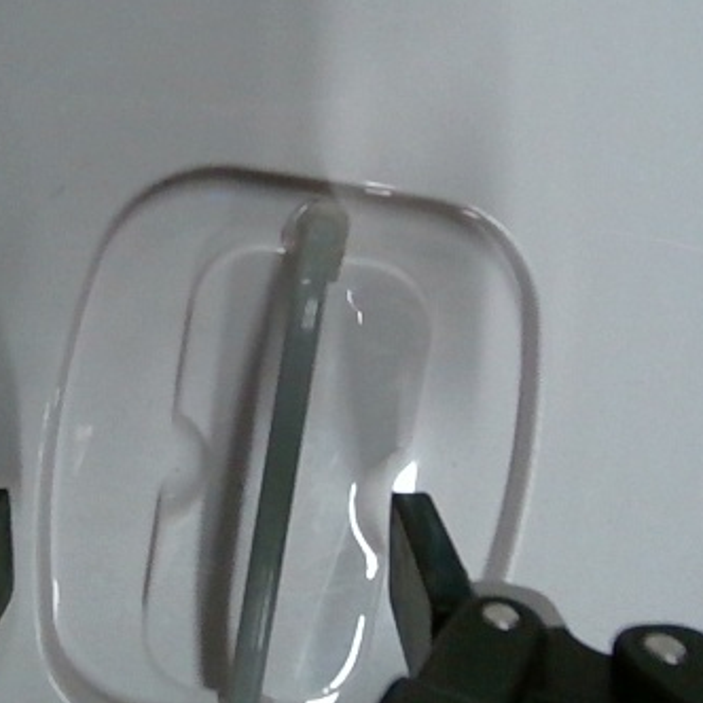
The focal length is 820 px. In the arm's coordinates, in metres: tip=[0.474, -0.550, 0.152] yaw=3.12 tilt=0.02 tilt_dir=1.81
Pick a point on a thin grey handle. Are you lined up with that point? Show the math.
Thin grey handle: pixel (316, 236)
Where the gripper would land: (202, 520)
Gap right in the picture ≈ 0.025 m
Gap up in the picture ≈ 0.062 m
Picture right, in the arm's axes = (cos(yaw), sin(yaw)) = (cos(3.12), sin(3.12)) = (-1.000, 0.022)
Picture up, in the arm's axes = (-sin(yaw), cos(yaw)) = (-0.022, -1.000)
Move = gap right · picture right + gap up · picture up = 0.025 · (-1.000, 0.022) + 0.062 · (-0.022, -1.000) = (-0.026, -0.061) m
New position = tip + move = (0.474, -0.550) + (-0.026, -0.061) = (0.448, -0.611) m
Distance to move = √((-0.026)² + (-0.061)²) = 0.066 m
Lined up (within 0.02 m)? 0.066 ≥ 0.02, so no
